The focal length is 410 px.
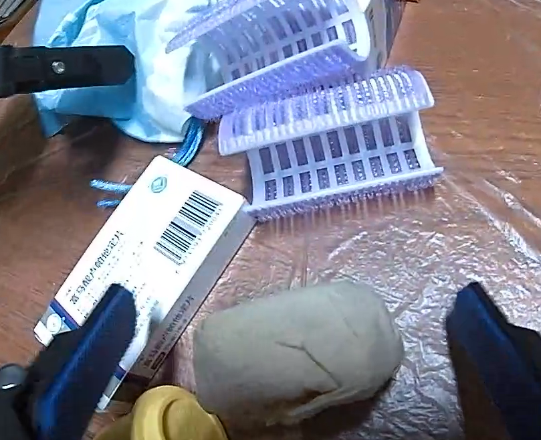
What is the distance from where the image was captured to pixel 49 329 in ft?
0.471

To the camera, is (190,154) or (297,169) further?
(190,154)

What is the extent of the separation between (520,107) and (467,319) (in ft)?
0.342

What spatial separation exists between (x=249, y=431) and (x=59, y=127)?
201 mm

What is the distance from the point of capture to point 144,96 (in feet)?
0.587

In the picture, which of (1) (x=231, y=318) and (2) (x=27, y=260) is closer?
(1) (x=231, y=318)

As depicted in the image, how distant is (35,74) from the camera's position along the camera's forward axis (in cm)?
14.0

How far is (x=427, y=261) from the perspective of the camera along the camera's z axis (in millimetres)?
135

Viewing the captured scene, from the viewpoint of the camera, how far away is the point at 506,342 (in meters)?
0.080

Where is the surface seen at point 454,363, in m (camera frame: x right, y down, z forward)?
(0.057, 0.047, 0.117)

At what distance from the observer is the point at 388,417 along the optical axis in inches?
4.54

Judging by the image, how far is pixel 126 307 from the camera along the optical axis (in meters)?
0.110

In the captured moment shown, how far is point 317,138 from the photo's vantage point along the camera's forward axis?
5.33 inches

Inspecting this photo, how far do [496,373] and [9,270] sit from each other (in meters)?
0.226

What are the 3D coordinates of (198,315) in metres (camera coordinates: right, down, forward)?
(-0.027, 0.036, 0.150)

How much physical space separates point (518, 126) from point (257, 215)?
0.373ft

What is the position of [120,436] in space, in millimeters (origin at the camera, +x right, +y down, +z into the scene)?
(-51, 73, 117)

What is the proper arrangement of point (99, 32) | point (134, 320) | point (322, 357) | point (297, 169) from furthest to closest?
point (99, 32), point (297, 169), point (134, 320), point (322, 357)

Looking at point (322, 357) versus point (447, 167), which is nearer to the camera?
point (322, 357)

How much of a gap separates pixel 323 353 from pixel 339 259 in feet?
0.210

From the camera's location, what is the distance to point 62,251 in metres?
0.187

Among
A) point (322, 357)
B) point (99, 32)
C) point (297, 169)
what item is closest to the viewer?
point (322, 357)
